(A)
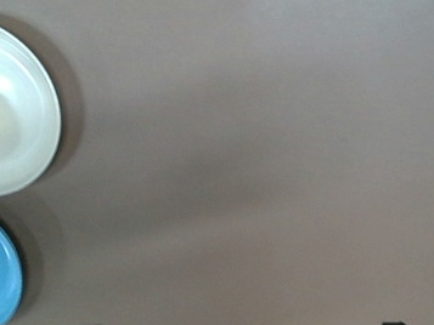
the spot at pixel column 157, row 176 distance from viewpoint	55.2 centimeters
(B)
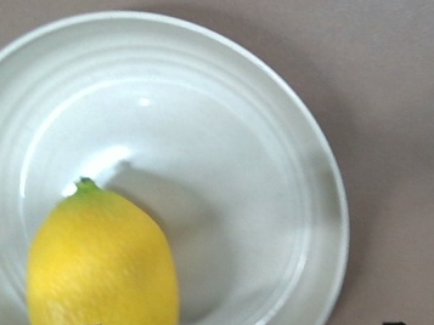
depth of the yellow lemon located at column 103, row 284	19.4 centimeters
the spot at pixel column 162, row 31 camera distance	20.5 centimeters
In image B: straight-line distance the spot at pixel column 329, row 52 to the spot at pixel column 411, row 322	14.4 centimeters
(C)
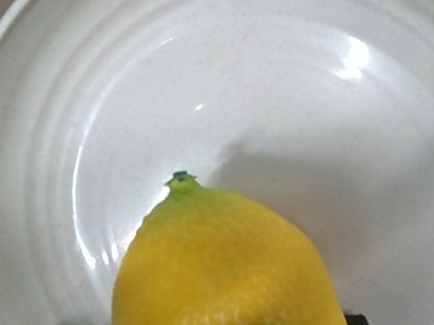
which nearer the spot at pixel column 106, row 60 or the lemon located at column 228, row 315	The lemon located at column 228, row 315
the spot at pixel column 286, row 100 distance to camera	14.4 centimeters
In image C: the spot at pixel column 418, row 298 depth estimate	14.2 centimeters
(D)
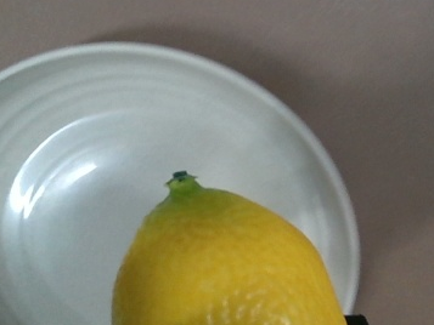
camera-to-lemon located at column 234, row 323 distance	10.3 centimeters
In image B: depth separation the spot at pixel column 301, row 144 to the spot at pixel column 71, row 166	3.3 centimeters
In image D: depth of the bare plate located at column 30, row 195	22.0 centimeters
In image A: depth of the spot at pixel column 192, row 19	49.5 centimeters
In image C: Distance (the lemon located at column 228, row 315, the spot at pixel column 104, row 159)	7.8 centimeters
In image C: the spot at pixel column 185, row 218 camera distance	12.0 centimeters
